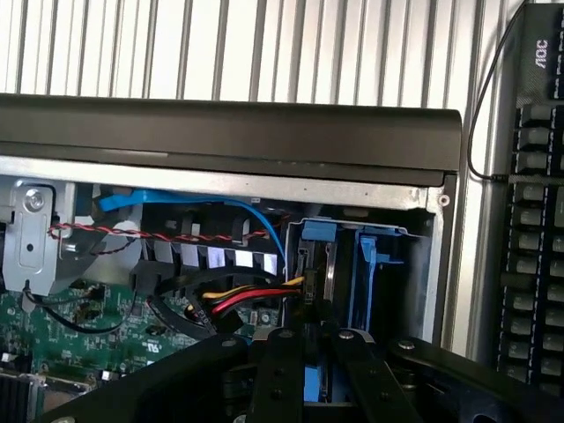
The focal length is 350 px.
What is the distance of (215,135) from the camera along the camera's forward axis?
0.169m

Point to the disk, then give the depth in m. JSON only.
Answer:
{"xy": [317, 233], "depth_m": 0.173}

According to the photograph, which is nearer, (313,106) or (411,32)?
(313,106)

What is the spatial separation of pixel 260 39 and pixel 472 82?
0.209 meters

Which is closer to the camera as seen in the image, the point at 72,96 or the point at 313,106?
the point at 313,106

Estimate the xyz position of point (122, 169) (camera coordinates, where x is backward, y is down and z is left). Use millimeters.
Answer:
(-180, -24, 83)

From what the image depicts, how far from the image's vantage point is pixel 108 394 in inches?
2.97

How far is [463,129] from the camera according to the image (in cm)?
31.6

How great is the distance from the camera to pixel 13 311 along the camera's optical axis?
1.221 ft

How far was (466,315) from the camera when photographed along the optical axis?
310 mm

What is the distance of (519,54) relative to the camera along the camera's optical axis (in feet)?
0.959

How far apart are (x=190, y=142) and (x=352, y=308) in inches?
5.28

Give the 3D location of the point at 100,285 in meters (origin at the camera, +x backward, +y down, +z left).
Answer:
(-0.356, 0.072, 0.187)

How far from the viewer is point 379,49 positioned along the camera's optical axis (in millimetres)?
332

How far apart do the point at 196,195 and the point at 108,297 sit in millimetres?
228

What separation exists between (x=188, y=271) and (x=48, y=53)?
0.334m

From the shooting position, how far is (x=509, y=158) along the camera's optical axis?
0.292 m

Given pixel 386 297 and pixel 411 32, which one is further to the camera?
pixel 411 32
